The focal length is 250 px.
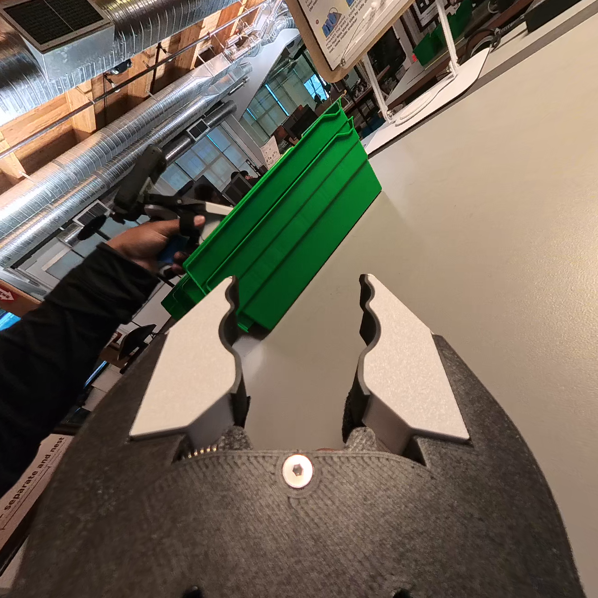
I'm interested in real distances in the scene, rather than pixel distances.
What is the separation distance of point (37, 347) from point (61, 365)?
0.034m

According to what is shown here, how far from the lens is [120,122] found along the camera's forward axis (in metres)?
4.207

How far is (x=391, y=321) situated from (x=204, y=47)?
705.0 centimetres

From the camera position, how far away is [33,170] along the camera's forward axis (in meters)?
3.930

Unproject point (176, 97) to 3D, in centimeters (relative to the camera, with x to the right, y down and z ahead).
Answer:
(-233.7, -383.0, 477.3)

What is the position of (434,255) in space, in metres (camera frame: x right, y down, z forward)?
(0.111, -0.036, 0.206)

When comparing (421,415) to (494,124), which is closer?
(421,415)

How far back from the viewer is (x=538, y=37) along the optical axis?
335mm

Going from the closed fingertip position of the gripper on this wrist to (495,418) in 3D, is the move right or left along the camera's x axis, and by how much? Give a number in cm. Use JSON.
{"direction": "right", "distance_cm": 5.3}

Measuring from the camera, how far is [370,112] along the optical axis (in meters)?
4.108

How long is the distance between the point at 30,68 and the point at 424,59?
285.9 cm

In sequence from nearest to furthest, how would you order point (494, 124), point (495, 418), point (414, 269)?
1. point (495, 418)
2. point (414, 269)
3. point (494, 124)

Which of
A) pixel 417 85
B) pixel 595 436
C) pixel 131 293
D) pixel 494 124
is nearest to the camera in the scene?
pixel 595 436

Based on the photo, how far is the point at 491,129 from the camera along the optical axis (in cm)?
27.2

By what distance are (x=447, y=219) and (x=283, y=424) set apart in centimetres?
22.7

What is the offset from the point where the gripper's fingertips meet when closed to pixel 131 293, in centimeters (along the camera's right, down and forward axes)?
(-24.1, 0.7, 21.0)

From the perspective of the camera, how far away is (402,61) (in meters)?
4.693

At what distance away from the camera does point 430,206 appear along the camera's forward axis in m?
0.255

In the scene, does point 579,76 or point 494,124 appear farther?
point 494,124

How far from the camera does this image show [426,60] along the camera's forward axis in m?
1.505

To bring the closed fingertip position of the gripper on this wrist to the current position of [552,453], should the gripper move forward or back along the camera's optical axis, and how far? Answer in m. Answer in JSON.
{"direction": "back", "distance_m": 0.058}

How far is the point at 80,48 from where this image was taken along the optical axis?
2.050 m

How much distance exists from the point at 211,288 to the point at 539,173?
300 mm

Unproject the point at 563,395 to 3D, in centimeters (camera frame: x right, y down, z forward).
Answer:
(10.8, 4.0, 10.2)

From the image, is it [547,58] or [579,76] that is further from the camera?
[547,58]

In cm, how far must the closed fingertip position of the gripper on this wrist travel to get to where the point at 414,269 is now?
11.6

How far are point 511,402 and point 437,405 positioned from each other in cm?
7.5
